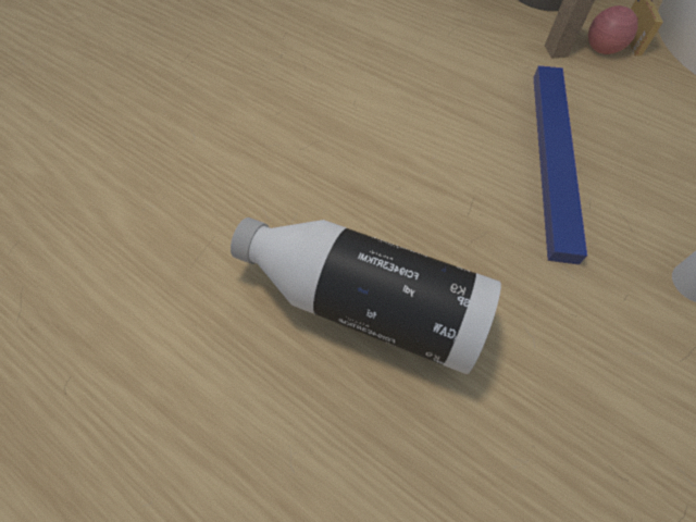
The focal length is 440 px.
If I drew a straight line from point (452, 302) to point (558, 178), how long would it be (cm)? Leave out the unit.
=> 17.7
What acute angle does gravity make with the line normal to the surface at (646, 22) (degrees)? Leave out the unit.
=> 90
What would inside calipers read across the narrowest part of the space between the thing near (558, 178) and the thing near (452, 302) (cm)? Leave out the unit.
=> 6.8
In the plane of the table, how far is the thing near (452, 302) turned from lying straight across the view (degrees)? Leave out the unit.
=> 23
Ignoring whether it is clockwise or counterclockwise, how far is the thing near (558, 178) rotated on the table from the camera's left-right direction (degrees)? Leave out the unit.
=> 81
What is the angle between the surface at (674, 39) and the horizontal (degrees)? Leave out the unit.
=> 82
